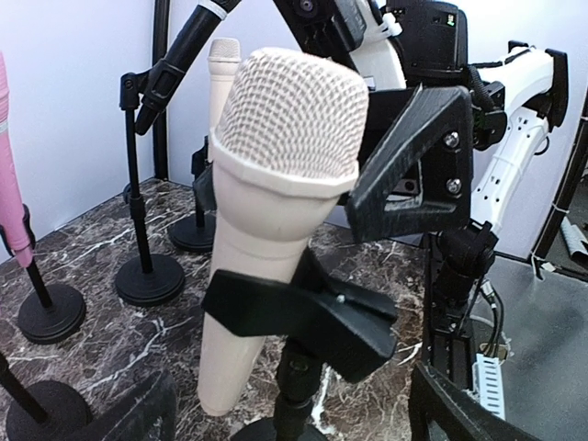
Tell me, which is closer to the gripper's fingertips: the pale microphone at column 288, row 132 or the black microphone at column 166, row 75?
[a] the pale microphone [b] the black microphone
a
which way from the black stand pole at column 150, row 280 are the jaws in the image, right or left?
[a] left [b] right
b
Moving the pale microphone at column 288, row 132 so it sits at the black stand pole at column 150, row 280: farther from the camera, or closer to the camera?
[a] farther [b] closer
a
